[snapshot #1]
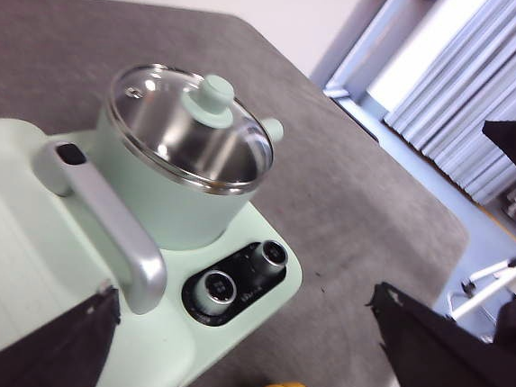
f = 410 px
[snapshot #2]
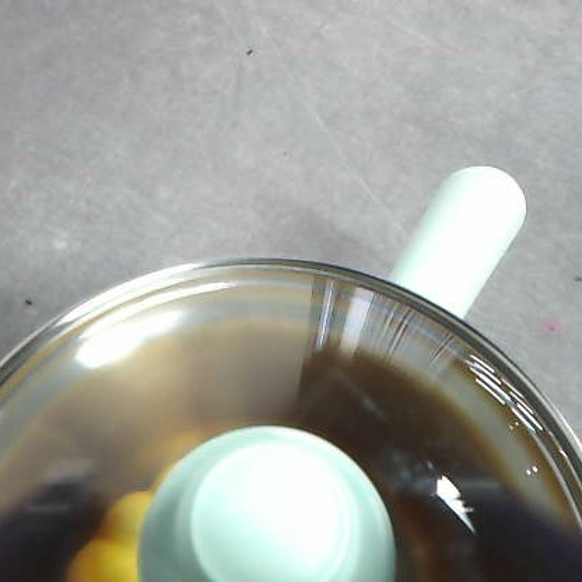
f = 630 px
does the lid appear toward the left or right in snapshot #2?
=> Right.
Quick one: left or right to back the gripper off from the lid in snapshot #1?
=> Right.
